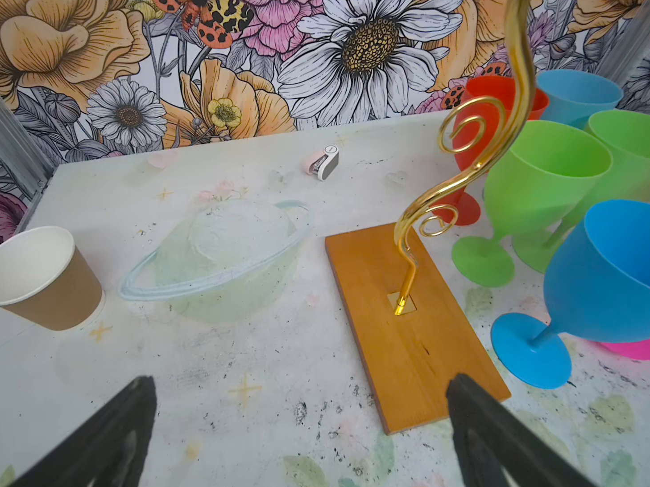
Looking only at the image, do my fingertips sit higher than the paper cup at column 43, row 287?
no
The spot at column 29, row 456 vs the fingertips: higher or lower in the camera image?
lower
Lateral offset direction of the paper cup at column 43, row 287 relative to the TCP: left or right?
left
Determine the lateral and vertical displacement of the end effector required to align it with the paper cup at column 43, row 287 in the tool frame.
left 9.4 in, down 3.5 in
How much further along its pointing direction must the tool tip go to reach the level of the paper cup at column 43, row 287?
6.7 in
